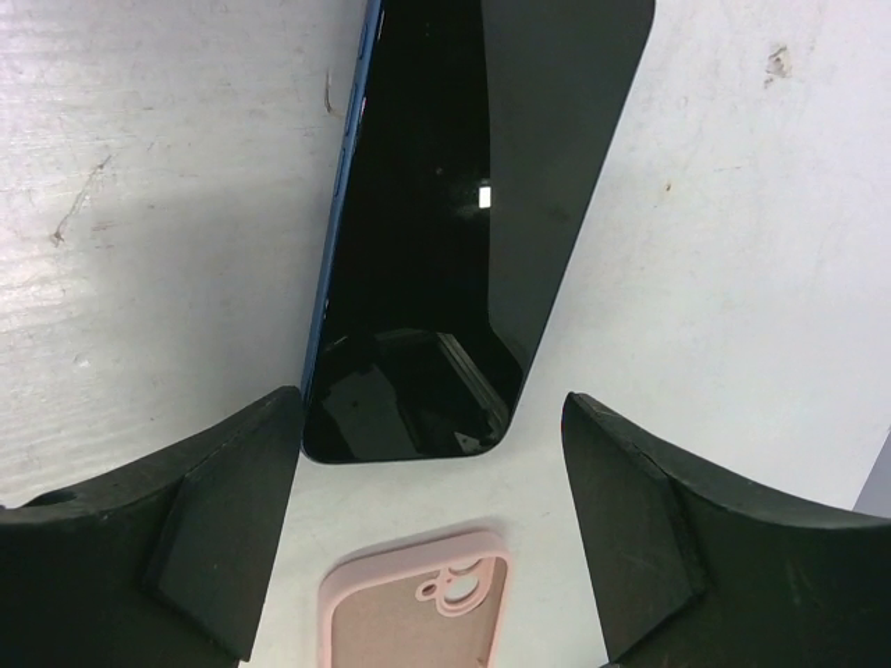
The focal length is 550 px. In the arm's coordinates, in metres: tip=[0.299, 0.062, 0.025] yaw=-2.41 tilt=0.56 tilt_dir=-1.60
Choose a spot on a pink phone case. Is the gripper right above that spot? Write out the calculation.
Pink phone case: pixel (400, 608)
Spot straight below the gripper: (415, 378)
Offset right in the picture ≈ -0.006 m
Offset up in the picture ≈ -0.106 m
Picture right, in the arm's axes = (cos(yaw), sin(yaw)) = (cos(-2.41), sin(-2.41)) = (-0.744, -0.668)
Picture up, in the arm's axes = (-sin(yaw), cos(yaw)) = (0.668, -0.744)
Move = offset right × picture right + offset up × picture up = -0.006 × (-0.744, -0.668) + (-0.106) × (0.668, -0.744) = (-0.066, 0.083) m
New position = tip + move = (0.299, 0.062) + (-0.066, 0.083) = (0.233, 0.145) m
Distance to move = √((-0.066)² + 0.083²) = 0.106 m
Lined up (within 0.02 m)? 0.106 ≥ 0.02, so no
